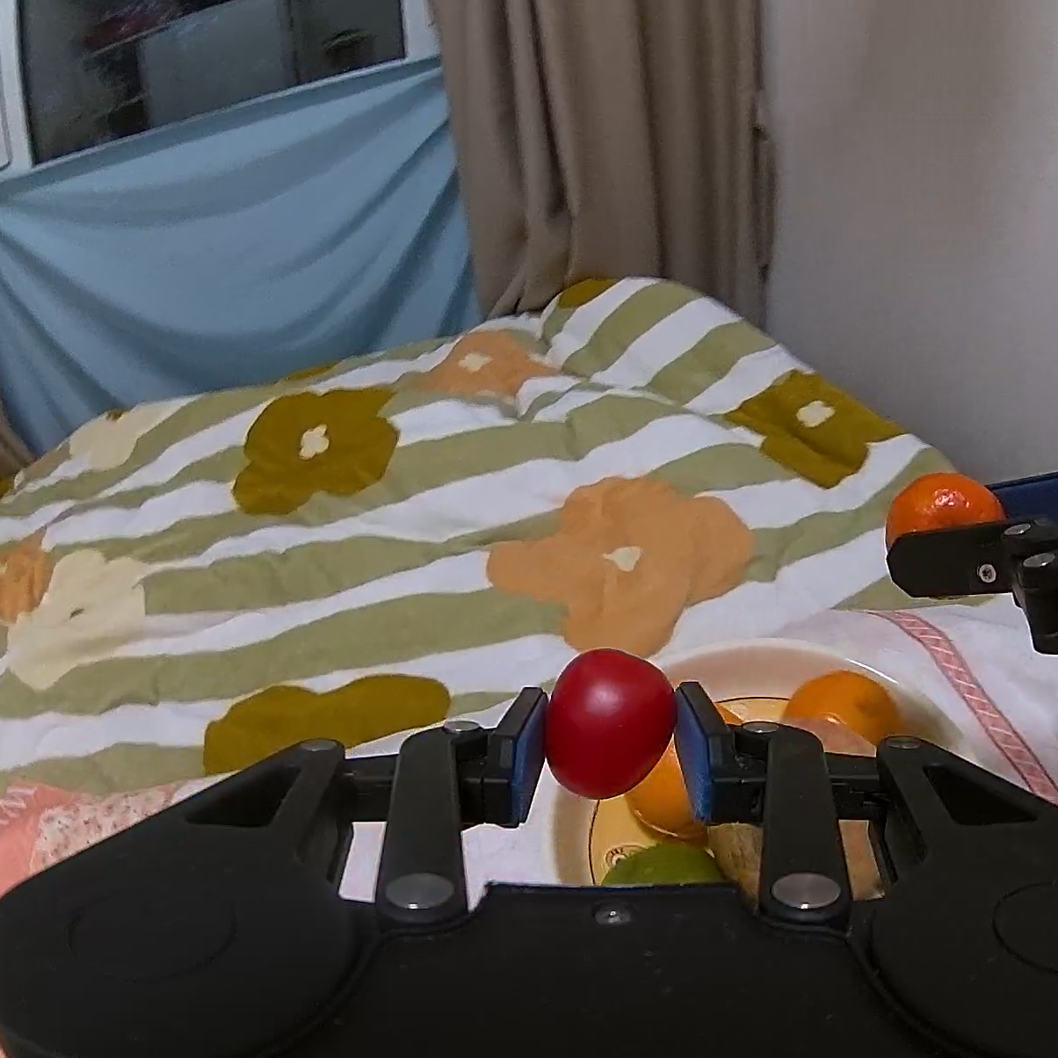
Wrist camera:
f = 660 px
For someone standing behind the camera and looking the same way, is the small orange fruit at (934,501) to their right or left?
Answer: Right
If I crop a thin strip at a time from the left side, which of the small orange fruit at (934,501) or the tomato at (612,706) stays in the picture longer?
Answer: The small orange fruit
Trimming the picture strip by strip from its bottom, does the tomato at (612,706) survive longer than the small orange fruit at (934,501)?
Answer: No
